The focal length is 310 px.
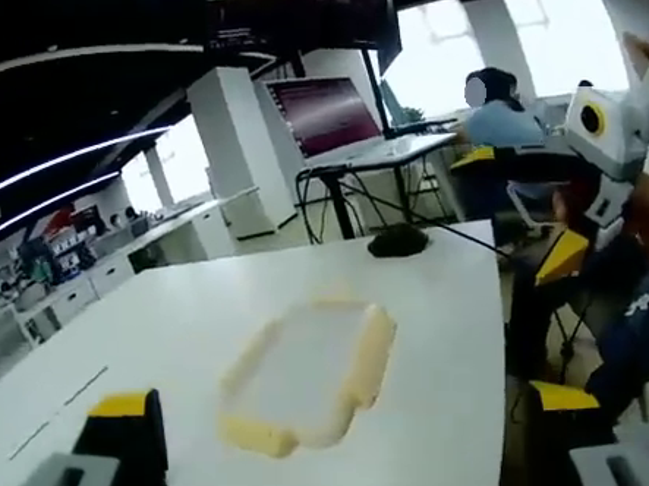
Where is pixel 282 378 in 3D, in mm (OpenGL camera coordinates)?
(-44, -137, -291)

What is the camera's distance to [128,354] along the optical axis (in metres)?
0.441

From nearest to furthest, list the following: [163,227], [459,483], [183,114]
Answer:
[459,483] → [163,227] → [183,114]

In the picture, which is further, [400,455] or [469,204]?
[469,204]

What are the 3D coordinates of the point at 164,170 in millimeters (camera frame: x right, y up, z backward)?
(-3191, 1445, -5475)

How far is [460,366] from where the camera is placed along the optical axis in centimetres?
22.9

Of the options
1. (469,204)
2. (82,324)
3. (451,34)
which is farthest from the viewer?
(451,34)

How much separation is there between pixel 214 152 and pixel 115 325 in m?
4.107

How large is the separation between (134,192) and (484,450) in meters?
6.989

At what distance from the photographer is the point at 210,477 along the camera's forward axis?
18.7cm

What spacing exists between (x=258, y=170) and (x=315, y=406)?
4.279 m

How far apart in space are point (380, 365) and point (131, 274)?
246.3 cm

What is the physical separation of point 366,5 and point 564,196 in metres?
0.855

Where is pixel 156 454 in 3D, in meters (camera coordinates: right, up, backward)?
(-0.049, -0.059, -0.062)

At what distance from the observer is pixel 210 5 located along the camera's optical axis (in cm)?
48.2

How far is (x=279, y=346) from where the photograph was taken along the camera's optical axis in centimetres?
35.0

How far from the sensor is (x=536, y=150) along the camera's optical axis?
22.8 centimetres

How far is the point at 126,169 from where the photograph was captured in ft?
18.113

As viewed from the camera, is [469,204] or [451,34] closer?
[469,204]

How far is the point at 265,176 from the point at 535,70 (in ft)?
13.811

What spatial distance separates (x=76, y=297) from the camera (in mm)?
1701

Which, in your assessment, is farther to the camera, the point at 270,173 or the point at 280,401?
the point at 270,173

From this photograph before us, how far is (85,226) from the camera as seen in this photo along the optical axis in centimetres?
394.2
